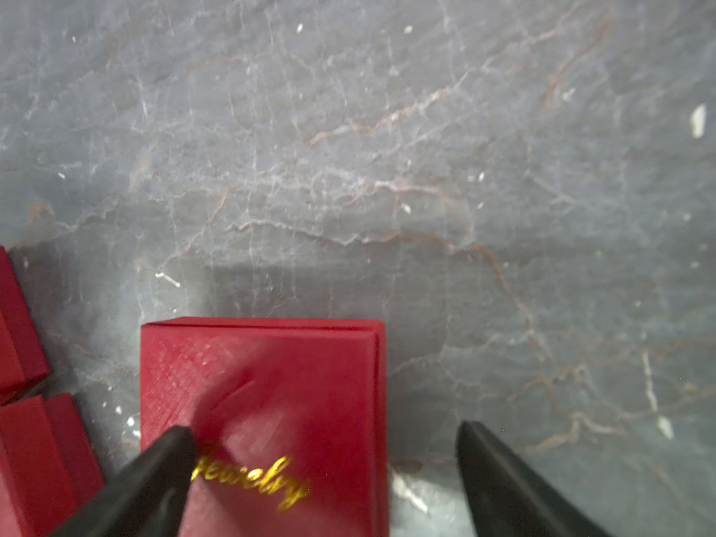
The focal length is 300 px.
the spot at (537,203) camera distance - 112mm.
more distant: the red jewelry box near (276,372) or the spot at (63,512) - The spot at (63,512).
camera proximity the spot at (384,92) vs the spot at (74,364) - The spot at (384,92).
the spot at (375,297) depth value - 121mm.
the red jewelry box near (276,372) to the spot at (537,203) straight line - 103mm.
